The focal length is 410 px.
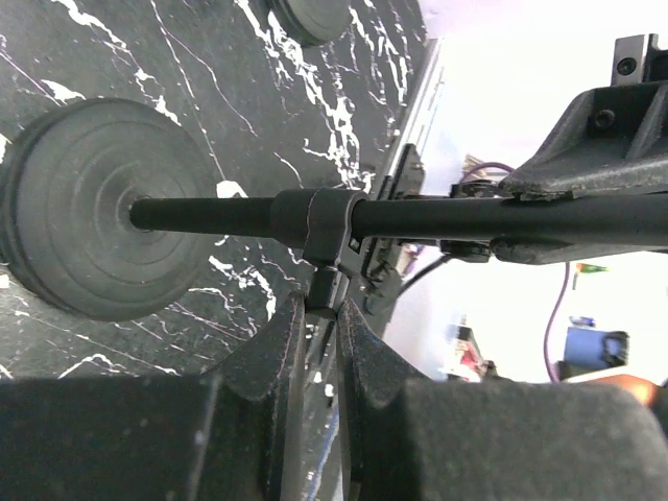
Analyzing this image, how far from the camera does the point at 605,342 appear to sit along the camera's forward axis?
2.128 metres

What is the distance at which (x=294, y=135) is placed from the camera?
340mm

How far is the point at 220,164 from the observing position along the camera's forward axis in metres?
0.276

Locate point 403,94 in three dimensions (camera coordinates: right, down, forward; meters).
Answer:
(0.097, -0.202, 0.515)

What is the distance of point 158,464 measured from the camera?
0.030m

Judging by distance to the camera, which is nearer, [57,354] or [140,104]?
[57,354]

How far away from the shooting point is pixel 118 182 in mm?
216

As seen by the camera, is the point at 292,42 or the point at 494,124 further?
the point at 494,124

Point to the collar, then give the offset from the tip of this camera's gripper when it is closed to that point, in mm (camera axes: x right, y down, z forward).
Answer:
(326, 221), offset (2, -28, -21)

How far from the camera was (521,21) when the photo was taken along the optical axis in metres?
0.545

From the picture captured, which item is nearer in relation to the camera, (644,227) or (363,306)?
(644,227)

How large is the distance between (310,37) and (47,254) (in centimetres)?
25.2

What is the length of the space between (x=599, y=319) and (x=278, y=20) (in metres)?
2.488

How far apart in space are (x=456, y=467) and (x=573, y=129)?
5.43 inches

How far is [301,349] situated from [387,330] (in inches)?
18.06

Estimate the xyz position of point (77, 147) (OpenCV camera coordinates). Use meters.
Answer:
(-0.121, -0.052, 0.197)

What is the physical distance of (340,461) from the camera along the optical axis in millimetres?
467

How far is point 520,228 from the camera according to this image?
4.12 inches
